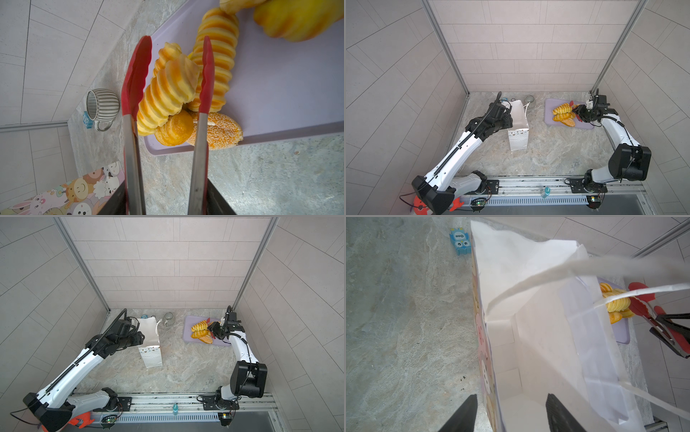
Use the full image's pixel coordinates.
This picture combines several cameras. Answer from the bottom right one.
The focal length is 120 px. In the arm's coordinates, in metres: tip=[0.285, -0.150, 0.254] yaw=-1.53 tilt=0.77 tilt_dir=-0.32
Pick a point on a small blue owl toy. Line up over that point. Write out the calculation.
Small blue owl toy: at (460, 241)
Going straight down, the gripper lands at: (482, 372)
Offset right in the image ≈ -0.083 m
Offset up in the image ≈ 0.346 m
Image right, in the arm's axes = (cos(yaw), sin(yaw)) = (cos(-1.53), sin(-1.53)) = (0.041, -0.999)
Image up, in the arm's axes = (-sin(yaw), cos(yaw)) = (0.999, 0.041)
Move = offset right × image right + offset up × image up = -0.083 × (0.041, -0.999) + 0.346 × (0.999, 0.041) = (0.342, 0.097) m
Target = tip + move = (0.285, -0.150) + (0.342, 0.097) = (0.627, -0.053) m
Length of the move = √(0.342² + 0.097²) = 0.355 m
Lined up to begin with (within 0.02 m)? 0.355 ≥ 0.02, so no
